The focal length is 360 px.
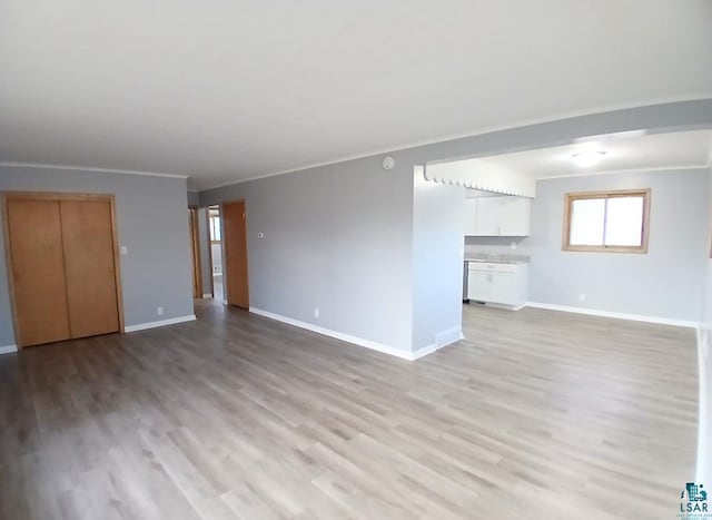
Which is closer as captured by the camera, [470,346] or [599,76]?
[599,76]

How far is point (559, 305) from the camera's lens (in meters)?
6.52

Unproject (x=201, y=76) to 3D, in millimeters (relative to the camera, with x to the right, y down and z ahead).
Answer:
(-891, -1062, 2061)

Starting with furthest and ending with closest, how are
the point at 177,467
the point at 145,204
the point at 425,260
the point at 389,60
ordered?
the point at 145,204 → the point at 425,260 → the point at 177,467 → the point at 389,60

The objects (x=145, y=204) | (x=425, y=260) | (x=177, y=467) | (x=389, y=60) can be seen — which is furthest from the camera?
(x=145, y=204)

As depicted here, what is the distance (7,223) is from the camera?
4477 millimetres

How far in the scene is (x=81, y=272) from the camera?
5.04 metres

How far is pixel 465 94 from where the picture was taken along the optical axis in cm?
238

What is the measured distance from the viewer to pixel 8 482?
7.13 ft

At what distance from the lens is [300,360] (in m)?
4.13

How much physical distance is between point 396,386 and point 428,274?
4.63 ft

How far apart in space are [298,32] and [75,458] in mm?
2984

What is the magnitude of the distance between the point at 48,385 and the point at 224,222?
13.5 feet

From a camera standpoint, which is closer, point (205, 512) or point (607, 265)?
point (205, 512)

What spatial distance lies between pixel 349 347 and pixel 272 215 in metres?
2.59

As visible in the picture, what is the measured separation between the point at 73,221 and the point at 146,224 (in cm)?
87

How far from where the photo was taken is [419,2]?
142cm

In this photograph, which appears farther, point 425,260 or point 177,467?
point 425,260

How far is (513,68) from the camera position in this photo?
200 centimetres

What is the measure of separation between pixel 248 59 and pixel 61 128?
223 centimetres

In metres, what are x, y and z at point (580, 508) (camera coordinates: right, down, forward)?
(1.21, 1.34, 1.92)

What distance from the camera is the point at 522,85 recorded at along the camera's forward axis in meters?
2.22

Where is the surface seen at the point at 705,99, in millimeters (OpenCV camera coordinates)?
(2281, -1044, 2322)
